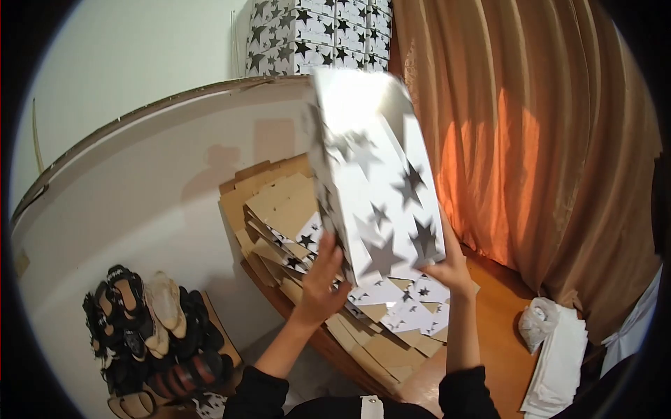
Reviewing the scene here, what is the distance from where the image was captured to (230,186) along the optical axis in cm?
74.2

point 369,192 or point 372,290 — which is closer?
point 369,192

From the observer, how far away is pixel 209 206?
699mm

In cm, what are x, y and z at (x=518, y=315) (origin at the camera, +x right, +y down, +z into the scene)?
(68.8, 42.1, 53.3)

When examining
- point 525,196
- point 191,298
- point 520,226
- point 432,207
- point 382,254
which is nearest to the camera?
point 382,254

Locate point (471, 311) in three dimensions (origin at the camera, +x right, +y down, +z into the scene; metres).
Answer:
(0.207, 0.166, 0.264)

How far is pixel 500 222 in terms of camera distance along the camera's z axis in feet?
2.279

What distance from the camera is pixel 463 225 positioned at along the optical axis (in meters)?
0.893

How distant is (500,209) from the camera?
0.681 metres

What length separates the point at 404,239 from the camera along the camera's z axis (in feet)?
0.835

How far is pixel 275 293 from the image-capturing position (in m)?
0.753

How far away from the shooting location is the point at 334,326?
1.983ft

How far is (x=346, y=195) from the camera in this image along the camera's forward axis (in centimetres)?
23.4

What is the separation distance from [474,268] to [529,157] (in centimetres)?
51.4

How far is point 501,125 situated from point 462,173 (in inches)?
10.54

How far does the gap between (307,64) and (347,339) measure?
31.64 inches

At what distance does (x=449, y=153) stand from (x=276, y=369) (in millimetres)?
906

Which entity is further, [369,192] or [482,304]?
[482,304]

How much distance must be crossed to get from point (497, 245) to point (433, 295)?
1.279ft

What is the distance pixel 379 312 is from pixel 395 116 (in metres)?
0.530

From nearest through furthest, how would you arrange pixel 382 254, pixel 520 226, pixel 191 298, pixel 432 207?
1. pixel 382 254
2. pixel 432 207
3. pixel 520 226
4. pixel 191 298

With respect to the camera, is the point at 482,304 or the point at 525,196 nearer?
the point at 525,196

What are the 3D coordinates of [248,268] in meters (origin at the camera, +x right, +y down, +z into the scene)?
(-0.368, 0.246, 0.783)
